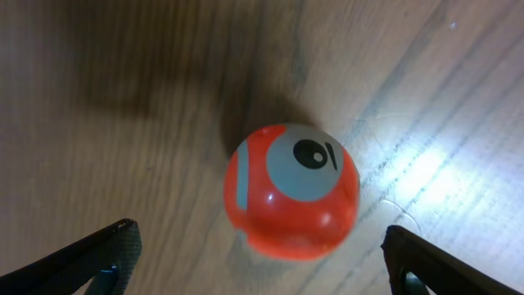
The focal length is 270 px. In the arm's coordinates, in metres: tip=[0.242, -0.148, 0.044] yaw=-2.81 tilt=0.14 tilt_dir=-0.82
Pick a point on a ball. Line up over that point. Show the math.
Ball: at (291, 184)
Going straight down, the gripper lands at: (259, 240)
Error right in the image ≈ 0.011 m
Error up in the image ≈ 0.023 m
Image right, in the arm's axes = (cos(yaw), sin(yaw)) = (cos(-2.81), sin(-2.81)) = (-0.946, -0.326)
Image up, in the arm's axes = (-sin(yaw), cos(yaw)) = (0.326, -0.946)
Move = error right × image right + error up × image up = 0.011 × (-0.946, -0.326) + 0.023 × (0.326, -0.946) = (-0.003, -0.025) m
New position = tip + move = (0.242, -0.148) + (-0.003, -0.025) = (0.239, -0.173) m
Length of the move = √((-0.003)² + (-0.025)²) = 0.025 m
Lined up before moving (within 0.02 m)? 0.025 ≥ 0.02, so no
